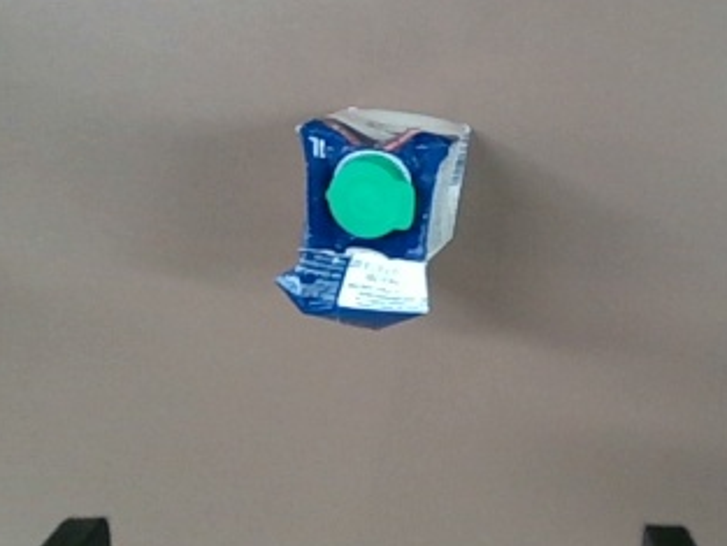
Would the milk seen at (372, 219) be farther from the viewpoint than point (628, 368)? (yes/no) No.
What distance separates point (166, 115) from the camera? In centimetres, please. 55.7 cm.
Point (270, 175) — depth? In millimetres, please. 555 mm.
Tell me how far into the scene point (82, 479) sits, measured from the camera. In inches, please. 24.2 in.
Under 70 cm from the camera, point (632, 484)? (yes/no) Yes.
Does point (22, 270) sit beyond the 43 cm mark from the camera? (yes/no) Yes.
